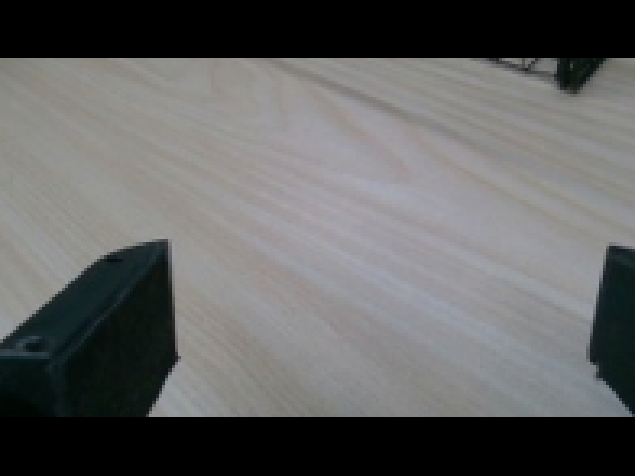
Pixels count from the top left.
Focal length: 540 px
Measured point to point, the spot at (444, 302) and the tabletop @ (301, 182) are 2.7 in apart.
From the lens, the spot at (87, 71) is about 10.3 in away.
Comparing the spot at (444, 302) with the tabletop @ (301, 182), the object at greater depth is the tabletop @ (301, 182).
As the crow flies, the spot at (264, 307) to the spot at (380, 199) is 2.1 in.
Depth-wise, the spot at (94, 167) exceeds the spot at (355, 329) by 2.6 in.
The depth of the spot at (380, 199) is 7.0 in.
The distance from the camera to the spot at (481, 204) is 6.6 in.
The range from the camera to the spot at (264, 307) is 6.2 in.
